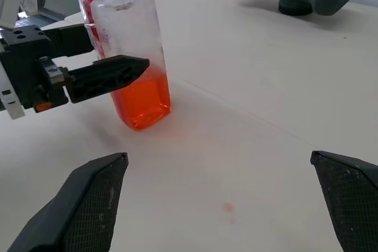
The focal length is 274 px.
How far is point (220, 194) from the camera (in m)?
0.223
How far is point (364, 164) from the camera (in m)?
0.079
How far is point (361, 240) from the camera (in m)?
0.073
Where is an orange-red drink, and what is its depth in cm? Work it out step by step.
Pixel: (141, 100)
Edge pixels: (120, 117), (167, 84)
Apparent size = √((167 − 120)² + (117 − 84)²) = 57 px
Real size ≈ 6.0 cm
Depth = focal length × real size / apparent size = 274 × 6.0 / 57 = 28.8 cm
